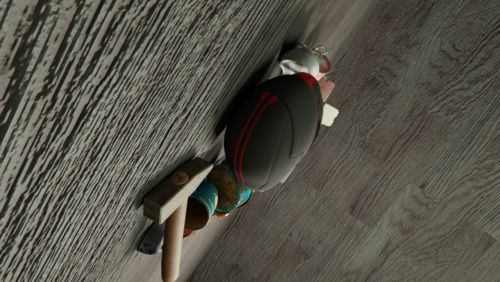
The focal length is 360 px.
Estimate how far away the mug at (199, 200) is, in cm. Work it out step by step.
Edge pixels: (206, 177), (195, 230)
Physical span ≈ 12.0 cm
Span in the image = √((206 − 195)² + (230 − 177)²) = 54 px
Depth = focal length × physical span ÷ span in the image = 360 × 12.0 ÷ 54 = 80.0 cm
